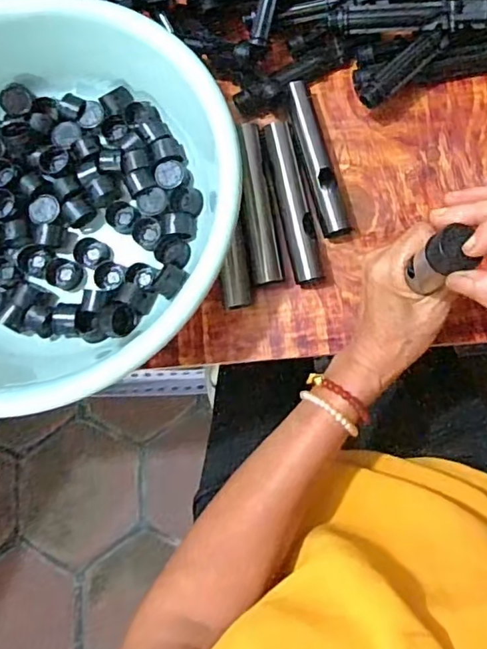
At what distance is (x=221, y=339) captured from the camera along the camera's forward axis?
45.3 centimetres

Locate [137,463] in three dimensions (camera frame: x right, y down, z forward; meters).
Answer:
(-0.194, 0.240, 1.129)

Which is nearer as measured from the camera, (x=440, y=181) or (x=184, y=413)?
(x=440, y=181)

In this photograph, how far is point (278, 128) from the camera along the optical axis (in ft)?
1.438

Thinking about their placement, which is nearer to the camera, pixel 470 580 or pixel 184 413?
pixel 470 580

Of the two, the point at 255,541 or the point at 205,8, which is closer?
the point at 255,541

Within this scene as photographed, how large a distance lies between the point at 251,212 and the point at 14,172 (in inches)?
7.87

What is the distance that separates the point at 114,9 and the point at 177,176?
141 millimetres

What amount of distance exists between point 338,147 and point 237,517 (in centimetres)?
29.6

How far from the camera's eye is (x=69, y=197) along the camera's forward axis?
45.0 centimetres

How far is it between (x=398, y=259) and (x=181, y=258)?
0.599 ft

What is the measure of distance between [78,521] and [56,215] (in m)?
0.837

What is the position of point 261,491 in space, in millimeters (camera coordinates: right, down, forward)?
(14, 101, 386)

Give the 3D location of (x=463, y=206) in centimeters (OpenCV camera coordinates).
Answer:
(11.9, -6.5, 27.3)

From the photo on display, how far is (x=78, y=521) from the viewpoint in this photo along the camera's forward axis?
45.26 inches

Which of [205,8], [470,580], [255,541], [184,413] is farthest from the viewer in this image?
[184,413]

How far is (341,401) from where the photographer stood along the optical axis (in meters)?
0.378

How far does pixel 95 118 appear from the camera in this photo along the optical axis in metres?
0.460

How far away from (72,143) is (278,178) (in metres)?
0.180

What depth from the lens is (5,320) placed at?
1.472ft

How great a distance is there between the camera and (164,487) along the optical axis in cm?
112.3

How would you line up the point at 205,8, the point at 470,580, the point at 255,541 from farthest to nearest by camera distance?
the point at 205,8, the point at 255,541, the point at 470,580

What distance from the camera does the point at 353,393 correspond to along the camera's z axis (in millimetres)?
380
